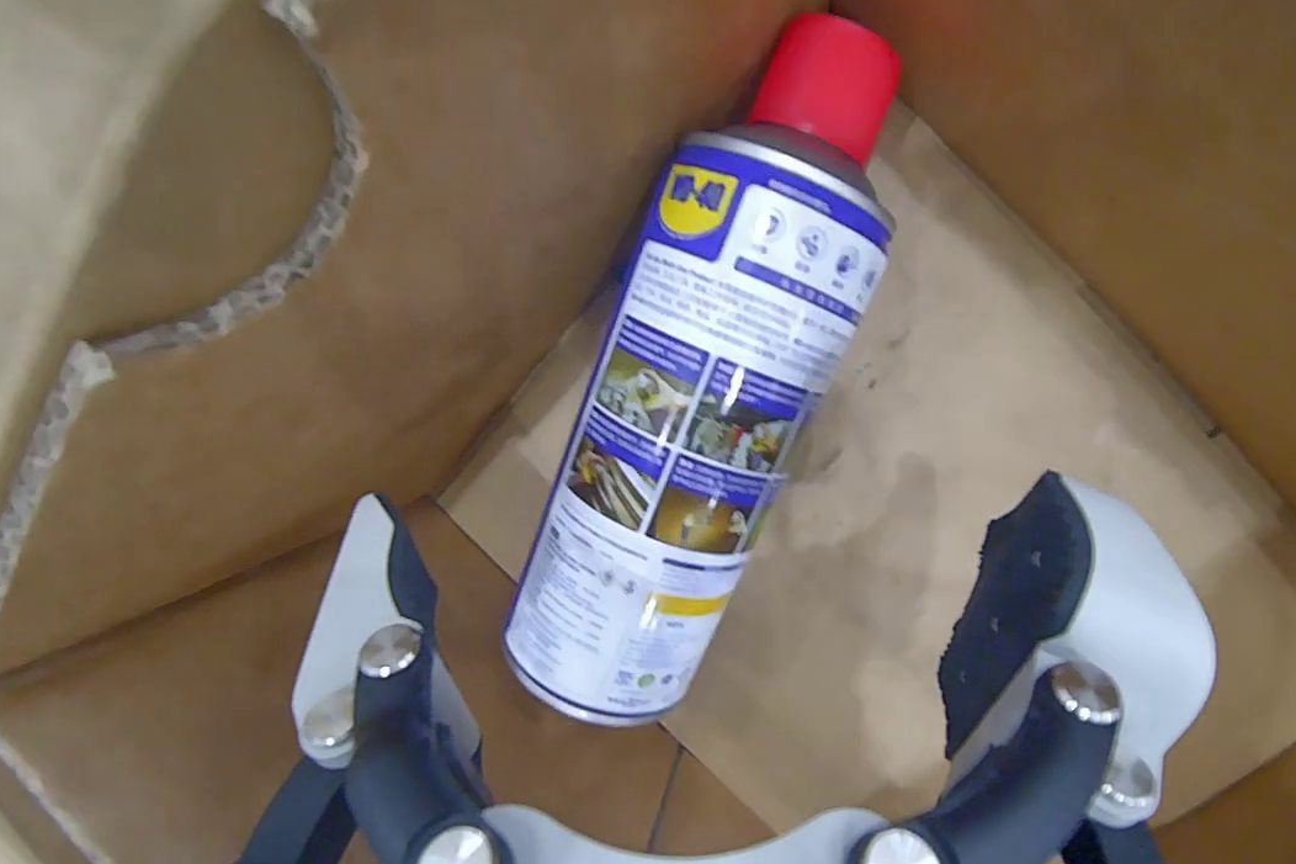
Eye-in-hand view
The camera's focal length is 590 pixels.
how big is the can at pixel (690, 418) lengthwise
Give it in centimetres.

19.8 cm

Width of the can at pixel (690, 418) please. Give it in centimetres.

5.8 cm

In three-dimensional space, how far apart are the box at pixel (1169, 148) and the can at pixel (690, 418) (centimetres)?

11.1 cm

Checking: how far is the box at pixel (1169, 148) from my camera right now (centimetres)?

10.0 cm

